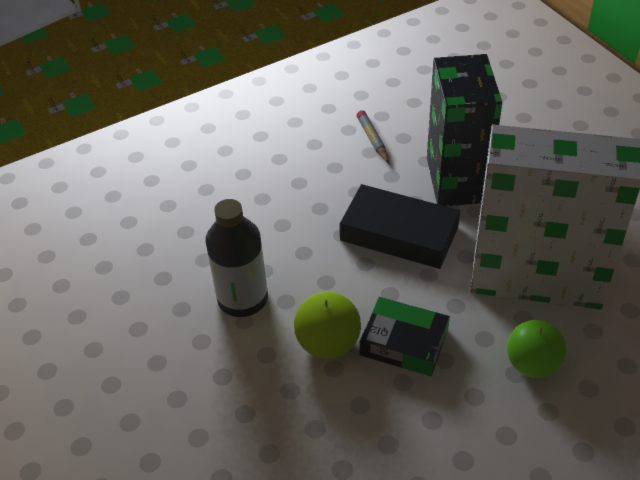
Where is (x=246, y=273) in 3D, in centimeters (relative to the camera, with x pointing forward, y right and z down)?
(101.4, -8.2, 3.7)

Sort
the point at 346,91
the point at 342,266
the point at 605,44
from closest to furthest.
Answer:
the point at 342,266 → the point at 346,91 → the point at 605,44

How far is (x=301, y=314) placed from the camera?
0.995 meters

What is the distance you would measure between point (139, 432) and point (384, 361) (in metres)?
0.278

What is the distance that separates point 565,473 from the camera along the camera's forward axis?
0.921 m

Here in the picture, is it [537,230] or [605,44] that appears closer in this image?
[537,230]

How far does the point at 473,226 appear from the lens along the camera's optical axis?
1.151 metres

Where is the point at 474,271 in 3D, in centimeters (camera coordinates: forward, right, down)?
(104.9, 17.9, 3.6)

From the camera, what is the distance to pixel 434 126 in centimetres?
114.7

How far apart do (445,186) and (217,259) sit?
12.73 inches

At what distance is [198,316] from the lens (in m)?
1.072

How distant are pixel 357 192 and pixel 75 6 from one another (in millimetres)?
1888

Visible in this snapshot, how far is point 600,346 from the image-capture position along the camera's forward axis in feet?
3.354

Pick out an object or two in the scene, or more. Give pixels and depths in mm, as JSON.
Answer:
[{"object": "box", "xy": [404, 336], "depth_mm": 1007}]

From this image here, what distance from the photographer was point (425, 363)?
989mm

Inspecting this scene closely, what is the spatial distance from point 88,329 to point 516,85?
2.317 ft

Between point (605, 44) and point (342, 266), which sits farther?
point (605, 44)

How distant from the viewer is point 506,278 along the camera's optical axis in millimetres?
1047
